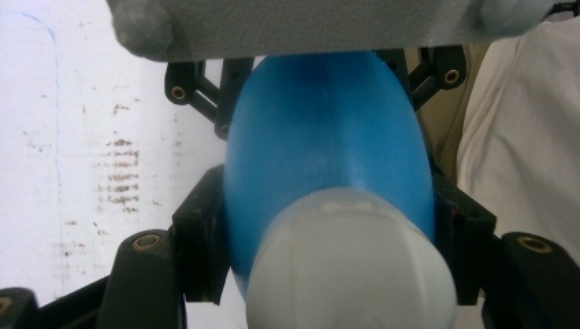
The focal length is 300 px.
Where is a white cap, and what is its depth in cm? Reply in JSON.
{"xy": [350, 270], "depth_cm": 5.2}
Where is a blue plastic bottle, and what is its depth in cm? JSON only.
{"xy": [324, 132], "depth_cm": 6.8}
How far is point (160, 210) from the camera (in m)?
0.297
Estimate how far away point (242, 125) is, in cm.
7.7
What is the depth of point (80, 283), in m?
0.299
